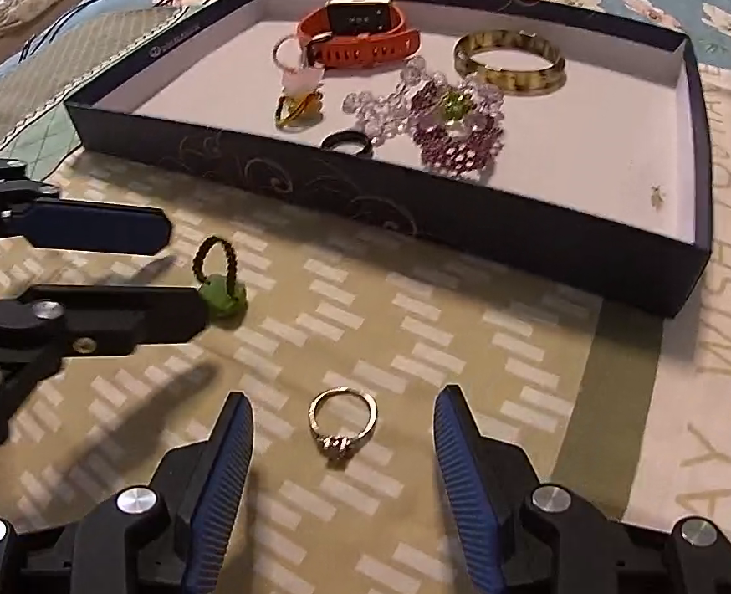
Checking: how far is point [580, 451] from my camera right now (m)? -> Roughly 0.127 meters.
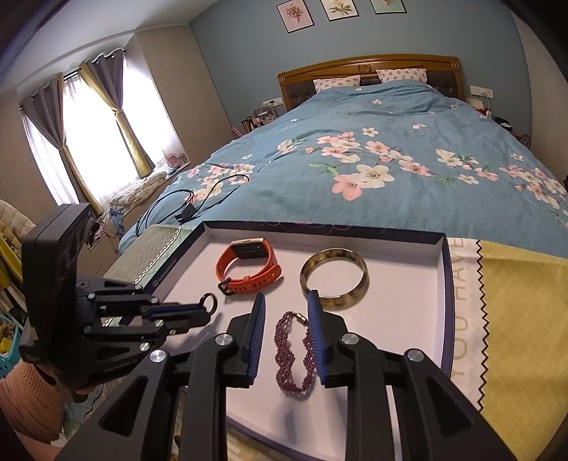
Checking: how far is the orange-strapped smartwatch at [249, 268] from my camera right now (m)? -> Roughly 0.242 meters.
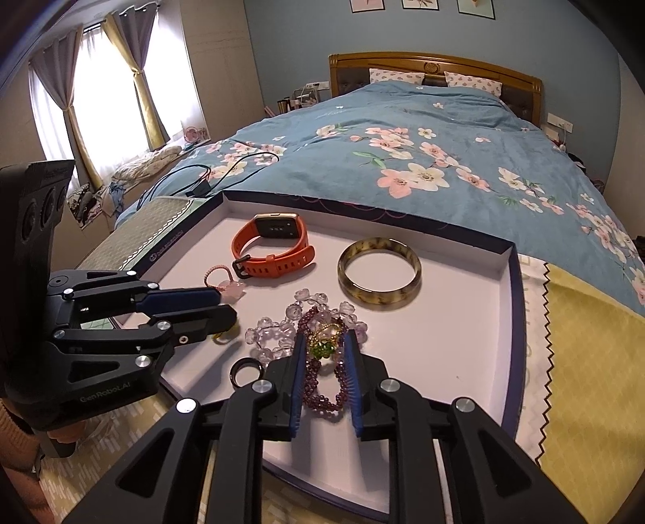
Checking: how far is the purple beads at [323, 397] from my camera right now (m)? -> Roughly 0.124 meters.
